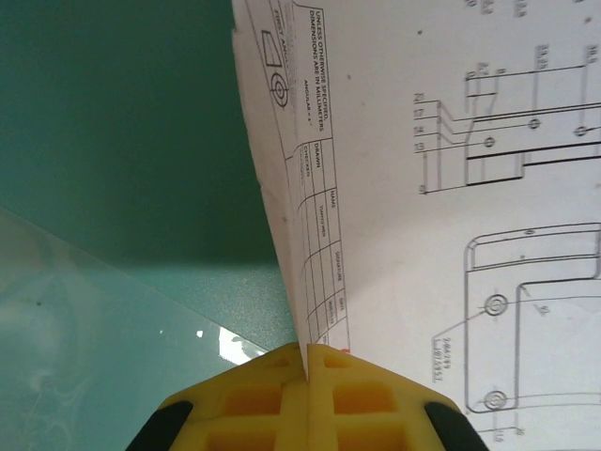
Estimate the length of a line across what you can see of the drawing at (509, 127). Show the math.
Real span ~ 3.4 cm
Opposite edges: (501, 68), (517, 178)
Span in pixels = sqrt((517 - 501)**2 + (178 - 68)**2) = 111 px
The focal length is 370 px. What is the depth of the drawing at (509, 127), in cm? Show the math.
Depth = focal length * real span / span in pixels = 370 * 3.4 / 111 = 11.3 cm
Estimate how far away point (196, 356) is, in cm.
13.0
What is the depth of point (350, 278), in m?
0.118
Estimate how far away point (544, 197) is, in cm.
11.7
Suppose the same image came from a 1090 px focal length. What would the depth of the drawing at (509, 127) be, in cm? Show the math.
Depth = focal length * real span / span in pixels = 1090 * 3.4 / 111 = 33.4 cm
